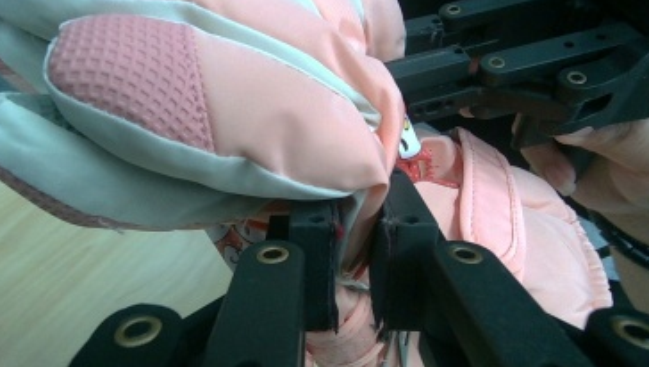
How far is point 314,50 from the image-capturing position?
0.257ft

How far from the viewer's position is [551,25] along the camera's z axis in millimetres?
146

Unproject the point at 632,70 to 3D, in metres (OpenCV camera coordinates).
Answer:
(0.086, -0.032, 0.111)

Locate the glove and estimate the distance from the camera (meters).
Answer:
(227, 102), 0.070 meters

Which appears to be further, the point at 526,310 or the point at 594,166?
the point at 594,166

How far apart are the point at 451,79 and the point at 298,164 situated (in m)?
0.073

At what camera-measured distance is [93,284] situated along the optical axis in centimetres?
33.8

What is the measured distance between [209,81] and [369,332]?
0.073 metres

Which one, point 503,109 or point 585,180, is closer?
point 503,109

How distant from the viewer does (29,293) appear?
1.044ft

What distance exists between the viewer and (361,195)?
85mm

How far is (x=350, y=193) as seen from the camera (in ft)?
0.274

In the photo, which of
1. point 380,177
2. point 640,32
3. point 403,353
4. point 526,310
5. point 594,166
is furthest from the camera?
point 594,166

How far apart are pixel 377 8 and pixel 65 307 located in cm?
35.5

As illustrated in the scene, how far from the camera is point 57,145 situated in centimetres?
6.6

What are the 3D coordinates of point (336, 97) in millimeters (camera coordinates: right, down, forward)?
(2, -17, 78)

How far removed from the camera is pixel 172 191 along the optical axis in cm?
7.6

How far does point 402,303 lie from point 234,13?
65mm
